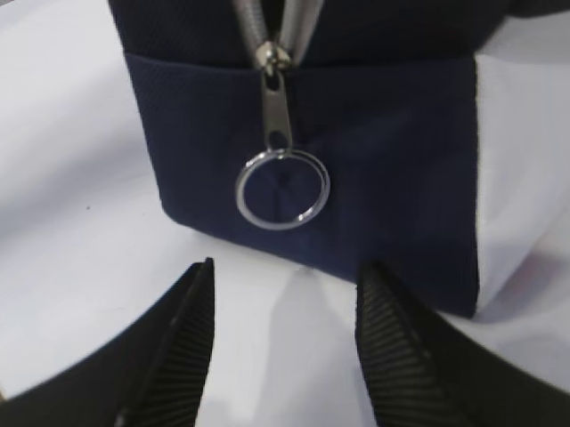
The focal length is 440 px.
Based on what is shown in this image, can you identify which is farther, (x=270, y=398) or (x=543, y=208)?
(x=543, y=208)

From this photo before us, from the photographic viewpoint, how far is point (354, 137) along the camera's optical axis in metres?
0.120

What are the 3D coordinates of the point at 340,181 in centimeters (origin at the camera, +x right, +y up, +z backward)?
(1.6, 0.5, -13.1)

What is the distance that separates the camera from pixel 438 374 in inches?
2.70

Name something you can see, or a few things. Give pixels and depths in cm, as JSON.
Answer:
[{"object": "tabletop", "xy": [72, 223], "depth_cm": 24.3}, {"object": "lunch bag", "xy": [356, 170], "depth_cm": 12.6}]

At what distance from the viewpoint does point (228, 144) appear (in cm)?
13.6

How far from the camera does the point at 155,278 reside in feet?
0.658

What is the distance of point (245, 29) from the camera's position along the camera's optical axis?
0.105 meters

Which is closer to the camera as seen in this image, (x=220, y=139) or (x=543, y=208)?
(x=220, y=139)

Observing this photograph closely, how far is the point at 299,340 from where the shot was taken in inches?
6.51

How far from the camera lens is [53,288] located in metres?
0.208

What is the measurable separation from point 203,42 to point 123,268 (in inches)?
5.32

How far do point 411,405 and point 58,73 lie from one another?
16.71 inches

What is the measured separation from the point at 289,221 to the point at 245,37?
0.061 m

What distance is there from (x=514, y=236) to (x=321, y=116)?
0.112 meters

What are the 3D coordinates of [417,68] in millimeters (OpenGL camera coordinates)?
(31, 30, -103)

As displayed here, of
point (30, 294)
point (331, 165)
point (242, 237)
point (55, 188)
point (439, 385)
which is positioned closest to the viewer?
point (439, 385)

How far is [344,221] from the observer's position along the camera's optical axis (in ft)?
0.464
